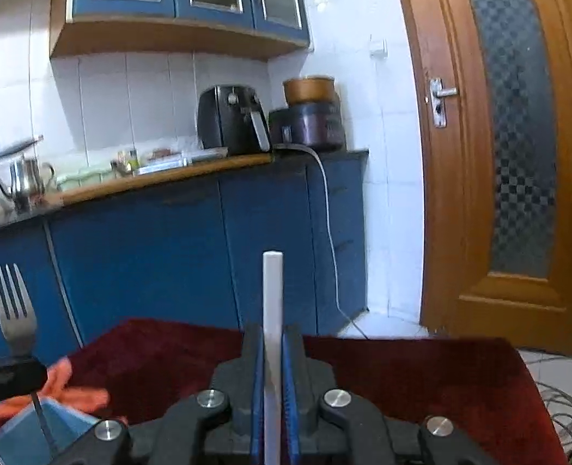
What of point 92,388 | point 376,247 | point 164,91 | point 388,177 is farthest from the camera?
point 376,247

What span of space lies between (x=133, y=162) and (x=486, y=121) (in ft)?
4.083

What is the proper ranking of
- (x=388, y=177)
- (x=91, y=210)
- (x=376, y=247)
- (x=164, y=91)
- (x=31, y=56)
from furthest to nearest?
(x=376, y=247)
(x=388, y=177)
(x=164, y=91)
(x=31, y=56)
(x=91, y=210)

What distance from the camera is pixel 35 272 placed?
544mm

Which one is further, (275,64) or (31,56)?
(275,64)

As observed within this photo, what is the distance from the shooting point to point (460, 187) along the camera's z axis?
1.102 metres

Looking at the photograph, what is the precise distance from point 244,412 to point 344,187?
1309mm

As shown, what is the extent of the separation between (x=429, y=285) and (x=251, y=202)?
0.817 meters

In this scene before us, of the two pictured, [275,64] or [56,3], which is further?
[275,64]

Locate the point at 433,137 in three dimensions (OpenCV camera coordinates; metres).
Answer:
(0.543, -0.353, 1.109)

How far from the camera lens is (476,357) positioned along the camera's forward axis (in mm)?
312

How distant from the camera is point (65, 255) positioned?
0.593 m

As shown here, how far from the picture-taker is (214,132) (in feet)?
3.723

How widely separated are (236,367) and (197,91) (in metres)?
1.463

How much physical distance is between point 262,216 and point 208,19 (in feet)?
2.433

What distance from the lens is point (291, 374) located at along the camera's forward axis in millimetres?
90

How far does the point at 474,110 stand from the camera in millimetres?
993

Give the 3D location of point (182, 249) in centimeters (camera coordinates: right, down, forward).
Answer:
(-26.2, 4.2, 81.7)

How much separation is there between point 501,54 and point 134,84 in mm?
1375

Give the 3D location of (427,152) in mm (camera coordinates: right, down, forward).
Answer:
(538, -304, 1164)

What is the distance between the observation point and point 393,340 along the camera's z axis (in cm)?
37.1

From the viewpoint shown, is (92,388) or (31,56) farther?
(31,56)

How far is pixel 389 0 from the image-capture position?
111.3 cm
